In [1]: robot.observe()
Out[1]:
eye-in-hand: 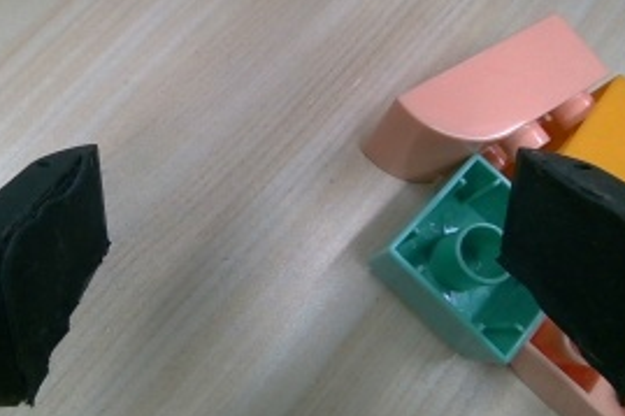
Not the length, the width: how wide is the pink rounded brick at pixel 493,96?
~2.4 centimeters
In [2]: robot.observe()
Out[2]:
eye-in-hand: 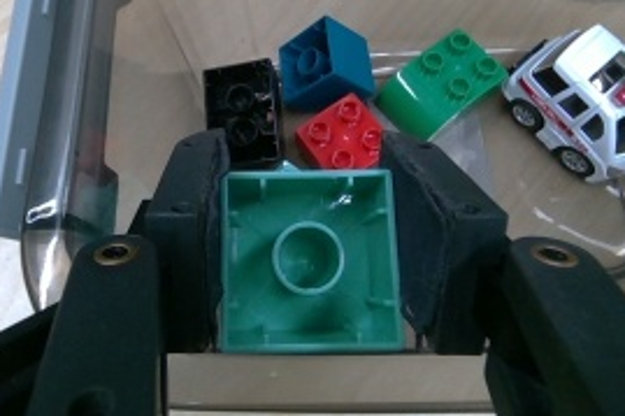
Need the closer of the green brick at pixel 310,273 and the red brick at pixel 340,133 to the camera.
the green brick
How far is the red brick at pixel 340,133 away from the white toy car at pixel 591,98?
~9.9 centimeters
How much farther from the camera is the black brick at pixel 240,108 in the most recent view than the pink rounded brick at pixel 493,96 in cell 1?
11.4 centimeters
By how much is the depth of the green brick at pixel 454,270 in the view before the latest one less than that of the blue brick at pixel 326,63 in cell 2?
11.8 centimeters
